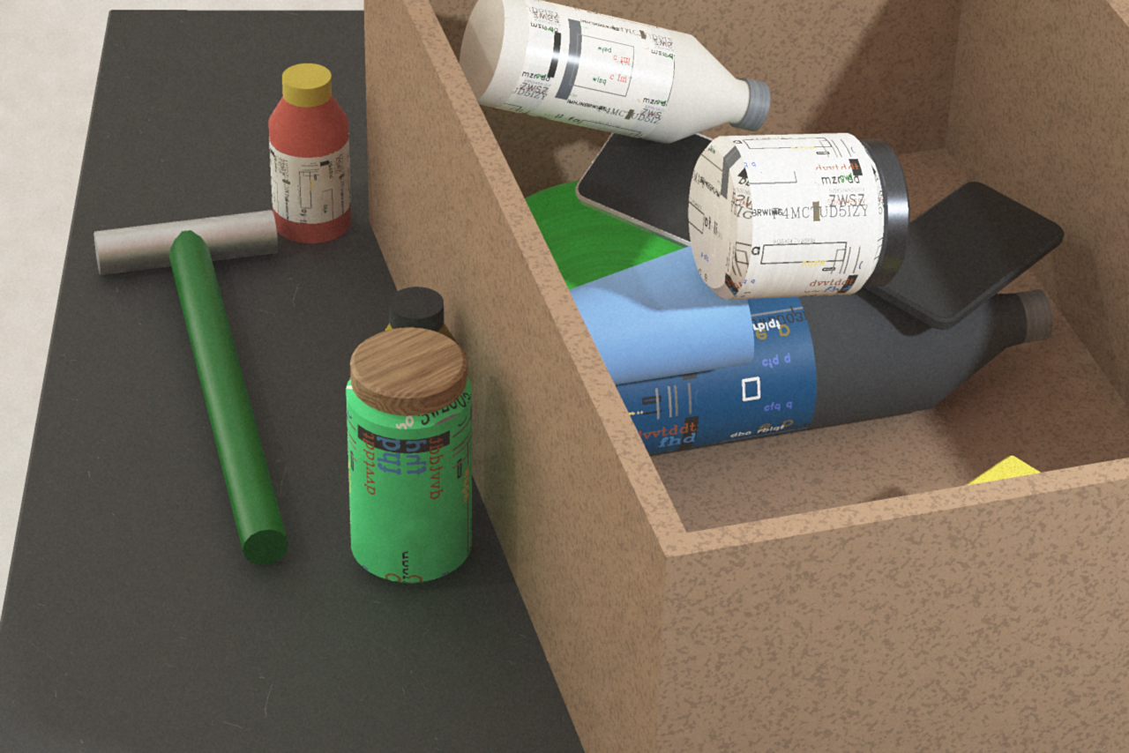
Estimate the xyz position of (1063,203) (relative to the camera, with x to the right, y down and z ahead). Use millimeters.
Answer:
(300, -104, 1760)

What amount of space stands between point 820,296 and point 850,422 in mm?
91

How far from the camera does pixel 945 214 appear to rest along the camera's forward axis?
5.586 feet

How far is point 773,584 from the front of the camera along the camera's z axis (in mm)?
1295

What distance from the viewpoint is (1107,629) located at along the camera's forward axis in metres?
1.374

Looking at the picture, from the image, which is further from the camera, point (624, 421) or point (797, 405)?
point (797, 405)

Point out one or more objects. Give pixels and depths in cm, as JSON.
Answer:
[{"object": "jar", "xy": [797, 215], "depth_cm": 149.0}, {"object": "bottle", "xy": [310, 158], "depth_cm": 179.8}]

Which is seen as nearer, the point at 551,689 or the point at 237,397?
the point at 551,689

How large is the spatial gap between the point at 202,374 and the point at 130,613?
0.617 feet

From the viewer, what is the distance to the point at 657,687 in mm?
1317

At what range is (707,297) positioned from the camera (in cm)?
155.7

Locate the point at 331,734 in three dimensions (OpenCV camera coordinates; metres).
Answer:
(-0.119, 0.182, 1.489)

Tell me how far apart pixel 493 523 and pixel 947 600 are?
1.178 ft

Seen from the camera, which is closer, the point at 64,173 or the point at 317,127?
the point at 317,127

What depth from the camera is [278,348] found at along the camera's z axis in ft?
5.736

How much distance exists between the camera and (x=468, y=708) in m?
1.506

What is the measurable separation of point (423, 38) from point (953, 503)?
0.467m

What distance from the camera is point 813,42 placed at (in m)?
1.854
